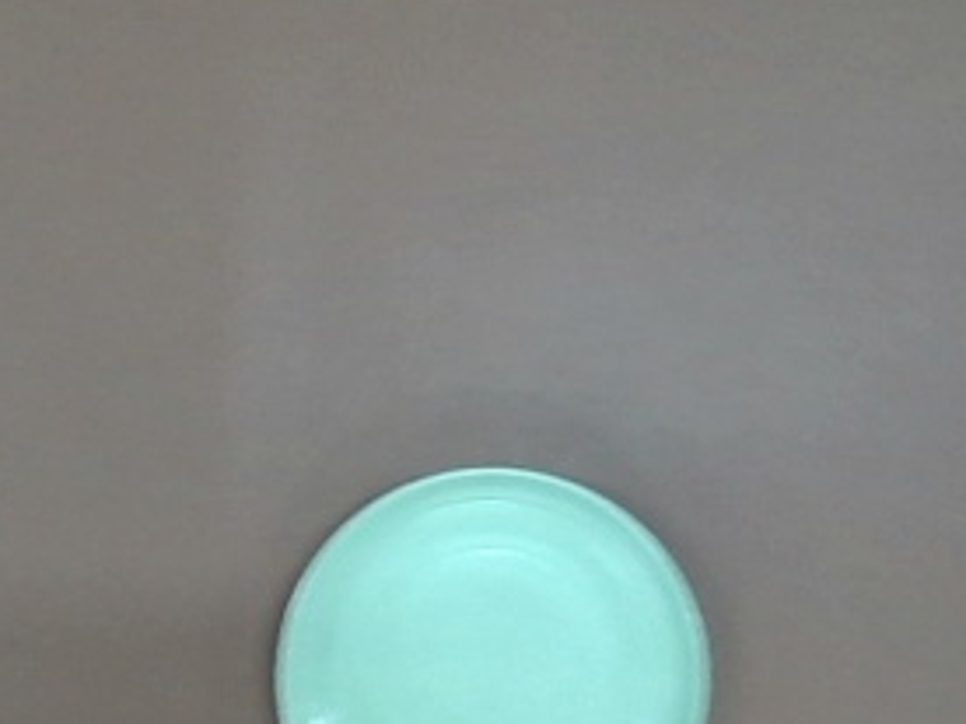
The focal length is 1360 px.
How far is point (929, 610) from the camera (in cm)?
65.2
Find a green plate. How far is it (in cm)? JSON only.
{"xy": [495, 648], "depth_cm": 65.2}
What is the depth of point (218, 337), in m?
0.656
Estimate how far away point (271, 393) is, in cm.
65.6
